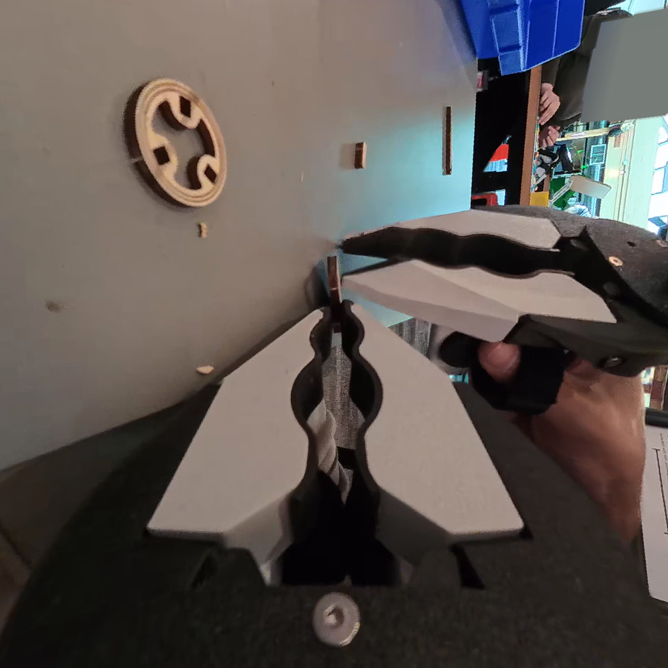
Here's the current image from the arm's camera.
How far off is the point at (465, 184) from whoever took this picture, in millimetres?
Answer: 447 mm
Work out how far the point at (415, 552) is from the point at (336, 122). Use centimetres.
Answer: 15.4 cm
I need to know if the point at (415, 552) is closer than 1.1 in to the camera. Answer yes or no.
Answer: no
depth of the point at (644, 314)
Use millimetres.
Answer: 149 mm
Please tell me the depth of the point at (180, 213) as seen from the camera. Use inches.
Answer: 3.7 in
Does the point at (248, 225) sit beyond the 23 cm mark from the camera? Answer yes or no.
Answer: no
